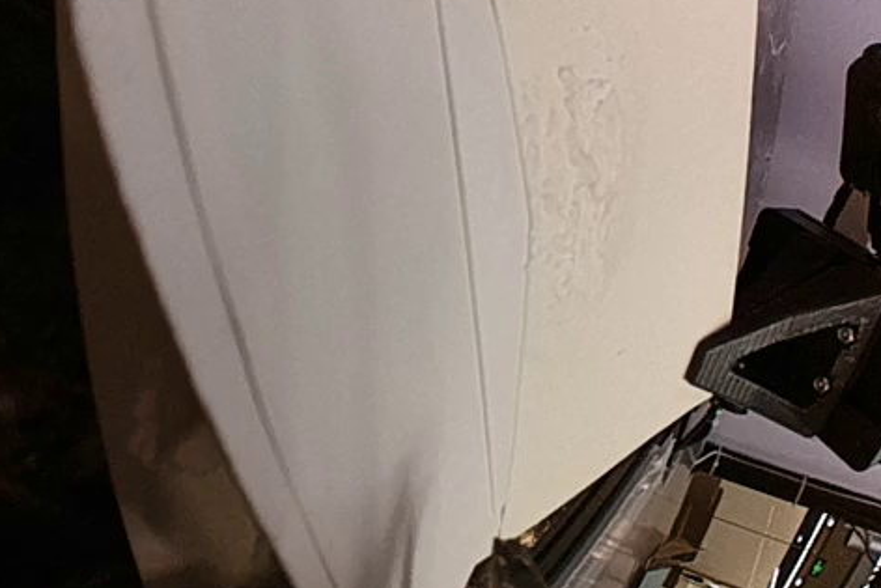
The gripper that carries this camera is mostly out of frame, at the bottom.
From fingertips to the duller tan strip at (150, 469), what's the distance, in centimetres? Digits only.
5.0
